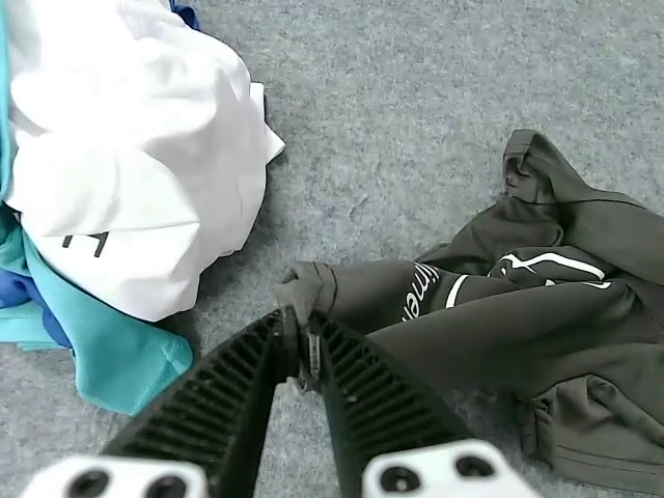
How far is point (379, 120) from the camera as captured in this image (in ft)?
1.18

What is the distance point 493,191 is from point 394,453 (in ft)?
0.98

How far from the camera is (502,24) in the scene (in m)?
0.39

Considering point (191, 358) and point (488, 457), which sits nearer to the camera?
point (488, 457)

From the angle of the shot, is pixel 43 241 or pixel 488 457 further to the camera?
pixel 43 241

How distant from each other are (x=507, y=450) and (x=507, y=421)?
0.057 ft

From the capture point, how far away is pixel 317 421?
1.058 ft

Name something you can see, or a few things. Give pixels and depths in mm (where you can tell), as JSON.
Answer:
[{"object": "teal shirt", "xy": [113, 358], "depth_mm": 269}, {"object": "white shirt", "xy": [134, 156]}]

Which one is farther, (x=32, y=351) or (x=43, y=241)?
(x=32, y=351)

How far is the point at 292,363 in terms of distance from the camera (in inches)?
4.82

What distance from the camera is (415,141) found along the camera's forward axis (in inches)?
14.02

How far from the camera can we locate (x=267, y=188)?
338 millimetres

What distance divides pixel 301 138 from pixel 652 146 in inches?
10.52

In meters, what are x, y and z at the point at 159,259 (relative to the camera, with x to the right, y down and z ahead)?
(-0.080, 0.008, 0.236)

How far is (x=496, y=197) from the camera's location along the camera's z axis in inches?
13.65

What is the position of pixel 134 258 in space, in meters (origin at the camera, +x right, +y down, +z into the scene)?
(-0.091, 0.007, 0.233)

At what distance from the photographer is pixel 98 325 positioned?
0.25m

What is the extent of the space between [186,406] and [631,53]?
451 millimetres
